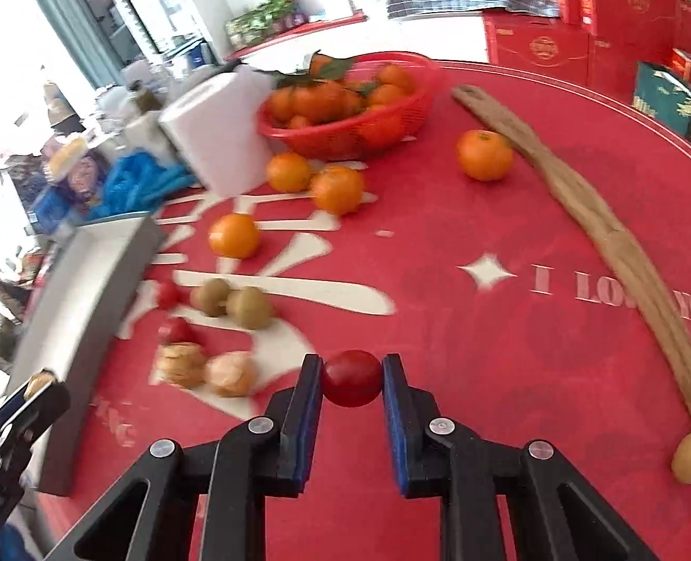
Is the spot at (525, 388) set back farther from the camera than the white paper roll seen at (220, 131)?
No.

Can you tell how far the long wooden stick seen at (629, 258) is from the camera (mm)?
133 millimeters.

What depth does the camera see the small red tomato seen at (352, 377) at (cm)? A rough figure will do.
Roughly 10 centimeters.

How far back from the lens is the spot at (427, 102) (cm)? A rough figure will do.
About 23 centimeters from the camera.

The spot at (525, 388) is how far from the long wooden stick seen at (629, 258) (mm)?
Somewhere around 101 millimeters.

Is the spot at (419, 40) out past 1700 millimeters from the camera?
No.

